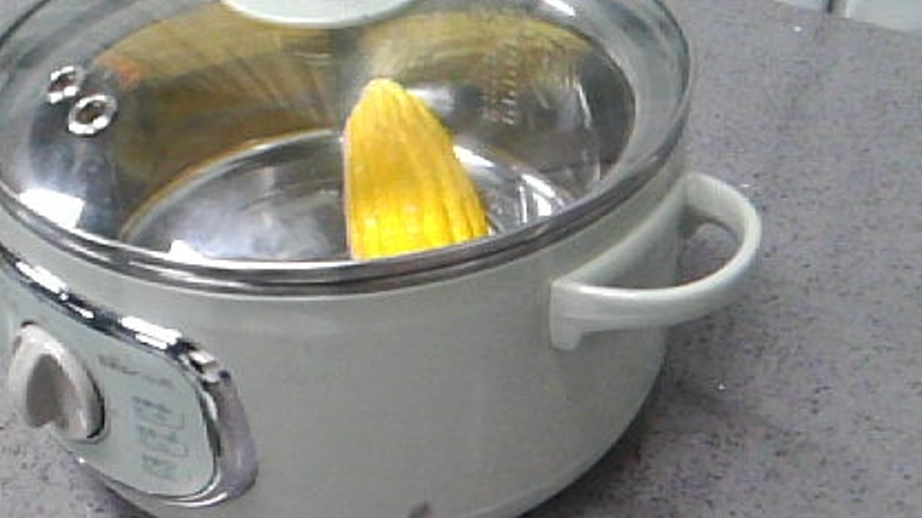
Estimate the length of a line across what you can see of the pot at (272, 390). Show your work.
True size ~ 24.4 cm
Edges: (14, 399), (683, 38)
Size in the image = sqrt((683 - 14)**2 + (399 - 38)**2) = 760 px
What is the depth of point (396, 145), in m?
0.41
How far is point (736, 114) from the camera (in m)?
0.59
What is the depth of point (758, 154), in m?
0.56
